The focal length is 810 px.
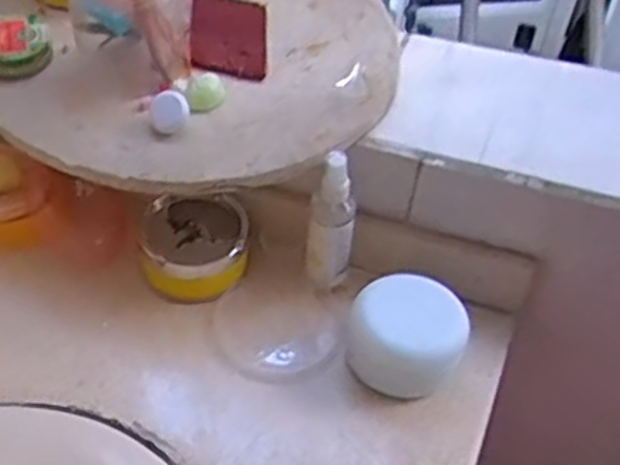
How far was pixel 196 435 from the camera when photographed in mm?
648

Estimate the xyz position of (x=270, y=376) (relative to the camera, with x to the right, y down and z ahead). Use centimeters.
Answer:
(-3.6, 12.3, 68.9)

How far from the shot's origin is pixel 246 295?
745mm

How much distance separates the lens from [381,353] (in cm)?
68.1

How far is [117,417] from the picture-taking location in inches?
25.52

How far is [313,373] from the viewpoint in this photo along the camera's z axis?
0.69 meters

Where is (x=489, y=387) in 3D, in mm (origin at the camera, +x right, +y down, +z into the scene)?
(142, 130, 701)

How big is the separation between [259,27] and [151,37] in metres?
0.12

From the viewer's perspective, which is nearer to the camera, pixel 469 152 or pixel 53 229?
pixel 53 229

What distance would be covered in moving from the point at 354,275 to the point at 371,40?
0.21m

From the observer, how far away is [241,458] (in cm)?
63.7

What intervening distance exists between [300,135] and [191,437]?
26.4 cm

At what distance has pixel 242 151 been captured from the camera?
2.208 feet

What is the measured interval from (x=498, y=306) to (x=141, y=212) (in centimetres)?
32.9

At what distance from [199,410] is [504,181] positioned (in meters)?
0.30

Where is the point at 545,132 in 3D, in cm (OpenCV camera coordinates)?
(22.9, -9.8, 90.4)

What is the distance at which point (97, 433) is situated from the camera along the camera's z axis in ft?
2.09

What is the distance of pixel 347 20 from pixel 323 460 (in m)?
0.41

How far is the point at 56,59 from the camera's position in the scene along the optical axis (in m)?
0.75
